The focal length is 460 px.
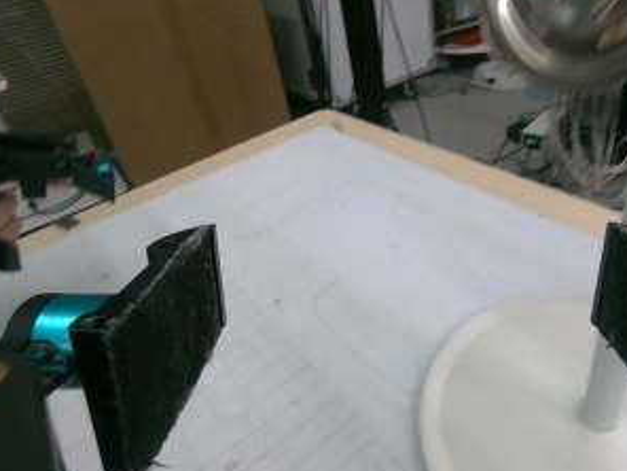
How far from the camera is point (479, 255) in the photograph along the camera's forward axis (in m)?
0.395

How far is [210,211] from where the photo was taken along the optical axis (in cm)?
57.4

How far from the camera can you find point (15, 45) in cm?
224.4

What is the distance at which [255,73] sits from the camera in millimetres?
2002

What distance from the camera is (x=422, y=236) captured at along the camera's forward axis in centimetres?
43.7

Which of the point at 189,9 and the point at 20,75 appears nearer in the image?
the point at 189,9

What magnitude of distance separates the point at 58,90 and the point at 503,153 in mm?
2145

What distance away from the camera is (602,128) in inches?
55.98

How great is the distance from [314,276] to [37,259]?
1.162 feet

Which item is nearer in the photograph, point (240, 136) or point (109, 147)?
point (240, 136)

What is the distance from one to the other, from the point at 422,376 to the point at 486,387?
4.6 centimetres

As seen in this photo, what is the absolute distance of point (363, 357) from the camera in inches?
13.32

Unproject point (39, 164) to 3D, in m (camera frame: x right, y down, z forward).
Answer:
(-0.217, -0.057, 0.388)

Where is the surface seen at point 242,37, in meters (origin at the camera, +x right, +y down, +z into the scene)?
(-0.286, -0.812, 1.910)

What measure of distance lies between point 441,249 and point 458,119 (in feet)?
6.339

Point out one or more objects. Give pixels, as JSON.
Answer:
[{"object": "strainer", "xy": [589, 18]}]

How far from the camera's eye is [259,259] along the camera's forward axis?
469mm
